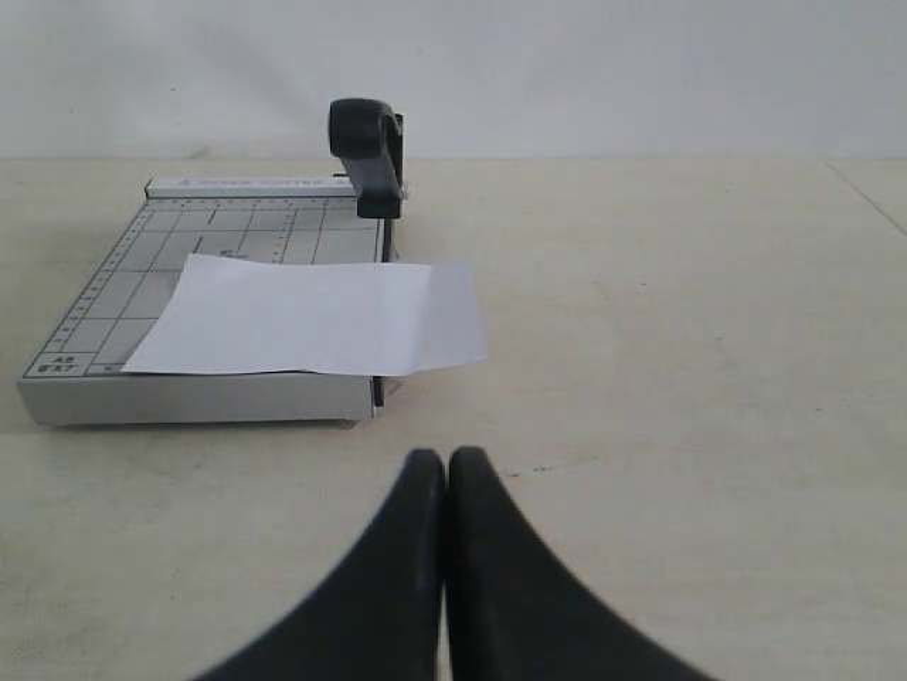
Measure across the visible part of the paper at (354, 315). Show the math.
Real size: about 18.1 cm
Edges: (162, 314), (478, 316)
Size in the image = sqrt((478 - 162)^2 + (316 - 314)^2) = 316 px
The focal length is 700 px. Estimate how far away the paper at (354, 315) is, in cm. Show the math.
Depth = focal length * real size / size in the image = 700 * 18.1 / 316 = 40.1 cm
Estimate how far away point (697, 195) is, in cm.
60.7
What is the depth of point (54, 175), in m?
0.64
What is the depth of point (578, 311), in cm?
46.9
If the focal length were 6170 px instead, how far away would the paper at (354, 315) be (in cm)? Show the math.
Depth = focal length * real size / size in the image = 6170 * 18.1 / 316 = 353.4 cm
